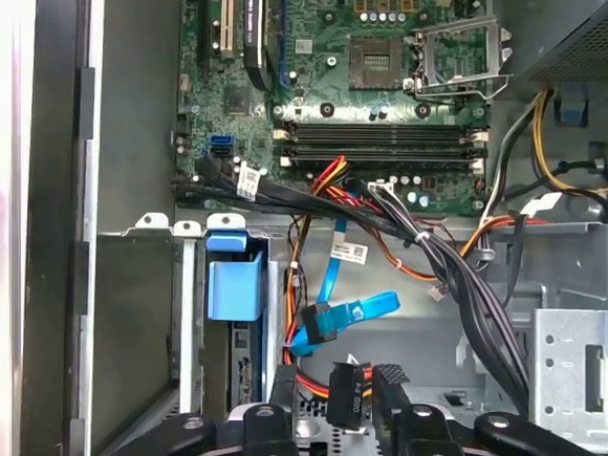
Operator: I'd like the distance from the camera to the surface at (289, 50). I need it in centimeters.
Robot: It's roughly 33.0 cm from the lens.
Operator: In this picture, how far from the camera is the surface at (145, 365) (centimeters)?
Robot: The camera is 28.4 cm from the surface at (145, 365).
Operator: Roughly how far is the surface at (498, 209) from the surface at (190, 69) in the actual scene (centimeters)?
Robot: About 27.0 cm, straight-line.
